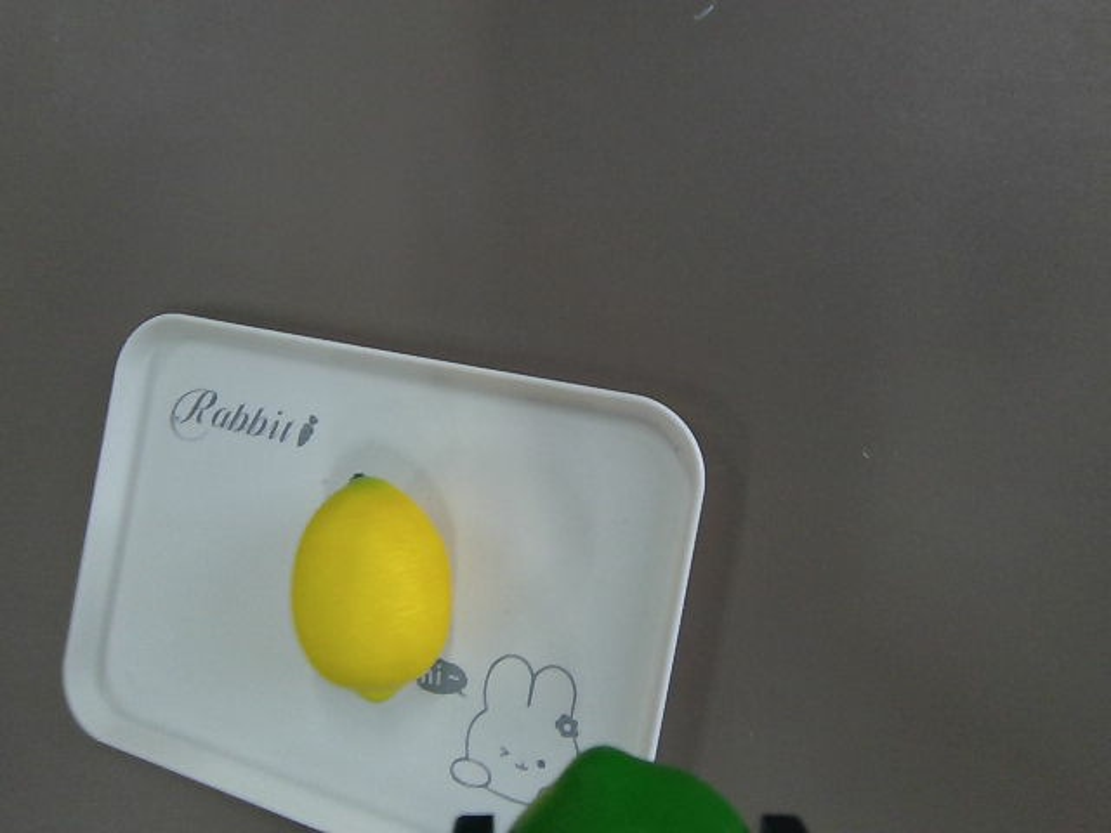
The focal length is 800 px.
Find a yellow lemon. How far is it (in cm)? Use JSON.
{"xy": [372, 568], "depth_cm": 32.4}
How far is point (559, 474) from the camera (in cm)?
34.9
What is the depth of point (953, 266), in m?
0.308
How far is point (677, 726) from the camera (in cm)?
33.2
